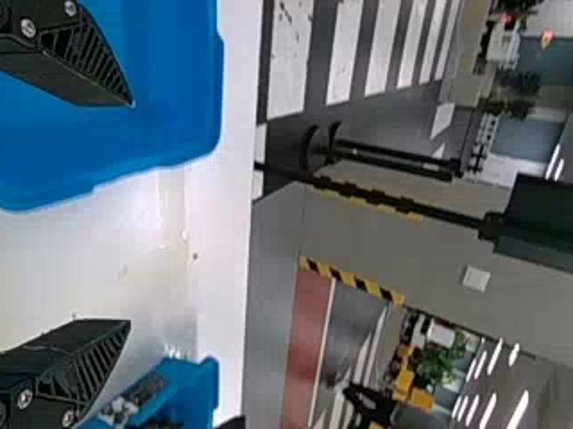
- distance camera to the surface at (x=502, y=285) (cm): 225.7
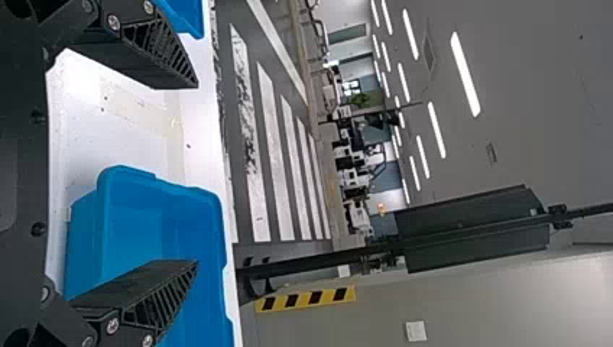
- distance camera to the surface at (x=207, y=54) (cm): 78.8
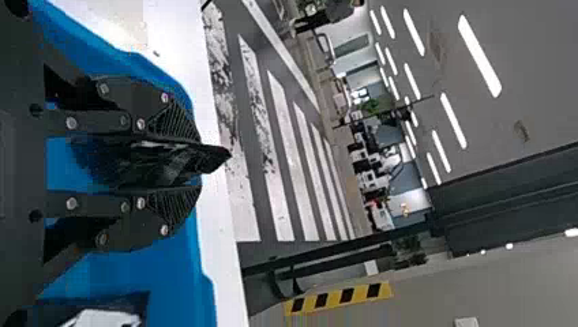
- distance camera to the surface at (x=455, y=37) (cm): 464.0
